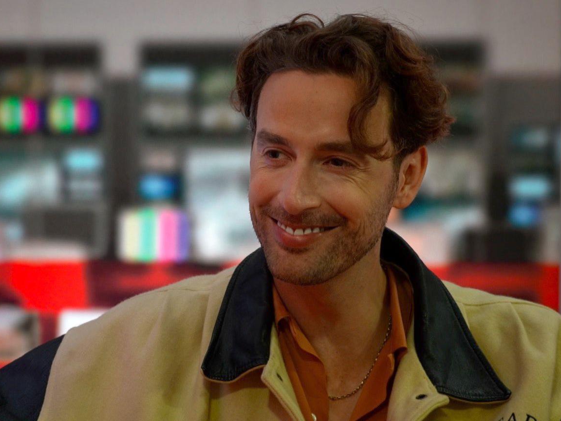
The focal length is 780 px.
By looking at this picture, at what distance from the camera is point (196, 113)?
3498 millimetres

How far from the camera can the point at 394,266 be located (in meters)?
1.82

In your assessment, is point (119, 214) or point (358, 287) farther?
point (119, 214)

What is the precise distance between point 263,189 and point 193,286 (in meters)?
0.34

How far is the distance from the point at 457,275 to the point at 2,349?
6.90 feet

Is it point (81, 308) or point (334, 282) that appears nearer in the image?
point (334, 282)

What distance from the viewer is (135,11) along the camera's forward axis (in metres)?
3.51

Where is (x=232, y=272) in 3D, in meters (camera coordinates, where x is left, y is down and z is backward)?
(0.11, 0.14, -1.78)

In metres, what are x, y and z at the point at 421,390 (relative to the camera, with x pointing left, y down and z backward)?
(-0.28, 0.36, -1.54)

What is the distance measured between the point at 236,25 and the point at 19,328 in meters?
1.68

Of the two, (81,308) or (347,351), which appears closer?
(347,351)

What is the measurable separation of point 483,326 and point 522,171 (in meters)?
1.91

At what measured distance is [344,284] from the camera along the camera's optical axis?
1.64 meters

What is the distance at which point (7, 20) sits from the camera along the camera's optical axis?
350 centimetres

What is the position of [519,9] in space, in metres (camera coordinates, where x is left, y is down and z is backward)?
(-1.05, -0.89, -3.38)

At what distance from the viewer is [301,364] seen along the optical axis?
1.64m

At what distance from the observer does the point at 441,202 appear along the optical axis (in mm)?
3555

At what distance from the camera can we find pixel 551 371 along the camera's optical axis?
1568 millimetres

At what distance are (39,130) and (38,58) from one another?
0.33 meters

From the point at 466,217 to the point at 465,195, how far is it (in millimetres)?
100

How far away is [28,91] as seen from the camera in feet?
11.7
